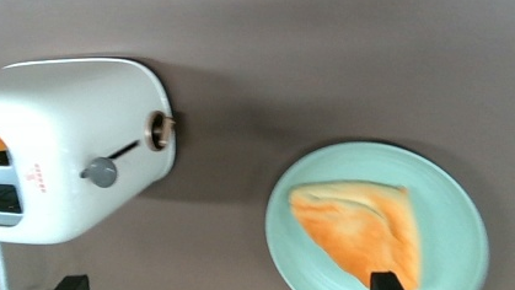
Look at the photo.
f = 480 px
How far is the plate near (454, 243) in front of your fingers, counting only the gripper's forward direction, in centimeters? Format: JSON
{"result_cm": 26.2}

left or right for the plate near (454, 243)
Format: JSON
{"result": "right"}

